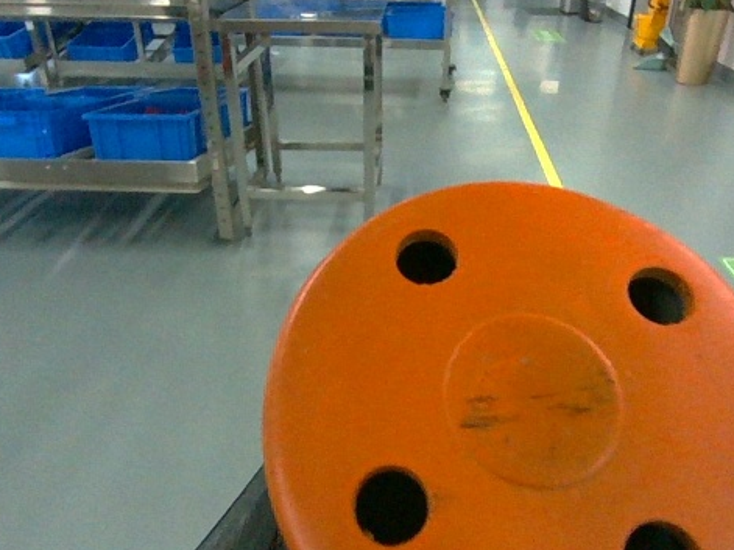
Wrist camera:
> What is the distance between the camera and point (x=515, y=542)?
2.9 in from the camera.
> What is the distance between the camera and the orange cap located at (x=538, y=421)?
3.1 in from the camera.
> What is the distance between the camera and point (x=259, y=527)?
3.2 in from the camera.
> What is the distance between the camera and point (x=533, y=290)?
3.4 in from the camera.
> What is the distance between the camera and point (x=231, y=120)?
86.6 in from the camera.
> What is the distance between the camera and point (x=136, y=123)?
81.5 in from the camera.
